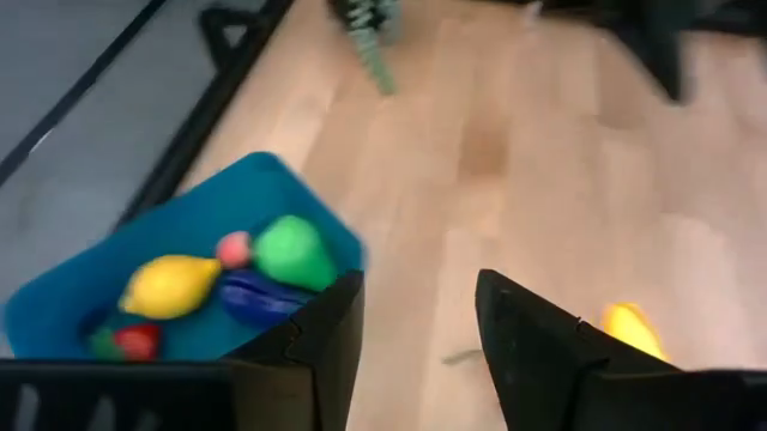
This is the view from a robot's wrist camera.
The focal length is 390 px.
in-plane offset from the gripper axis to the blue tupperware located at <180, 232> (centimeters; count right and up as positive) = [-16.0, -4.9]
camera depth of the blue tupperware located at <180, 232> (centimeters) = 27.9
